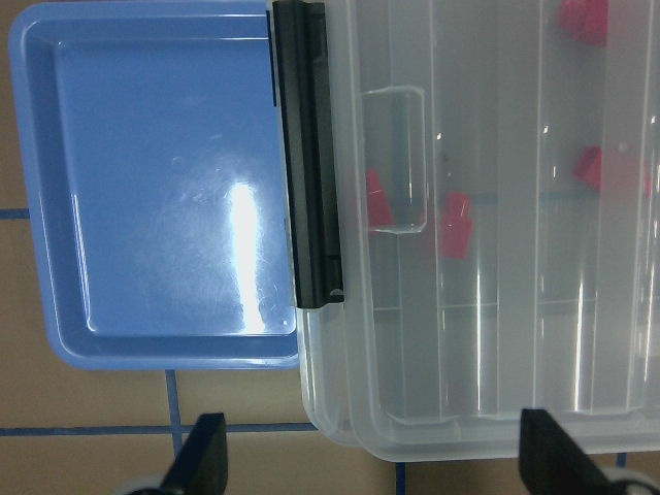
The clip at (309, 155) is how far from the camera?

27.1 centimetres

Figure out whether the tray at (155, 206) or the spot at (299, 63) is nearer the camera.

the spot at (299, 63)

Report the depth value at the spot at (230, 28).

41.0 centimetres

What distance separates the spot at (27, 342) from the camera?

48.7 centimetres

Tell me the distance between the camera and the spot at (19, 335).

48.6 centimetres

